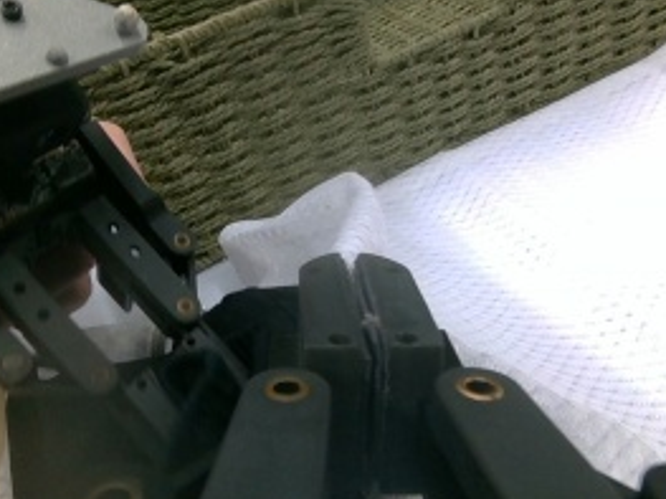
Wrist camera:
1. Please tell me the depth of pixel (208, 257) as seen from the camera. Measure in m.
0.302 meters
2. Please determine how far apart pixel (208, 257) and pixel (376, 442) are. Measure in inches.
9.2 inches
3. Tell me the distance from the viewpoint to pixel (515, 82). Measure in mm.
332 millimeters
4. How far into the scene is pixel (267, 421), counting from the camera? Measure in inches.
2.5 inches
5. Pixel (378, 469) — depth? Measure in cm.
8.2 centimeters
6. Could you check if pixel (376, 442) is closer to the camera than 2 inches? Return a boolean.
False
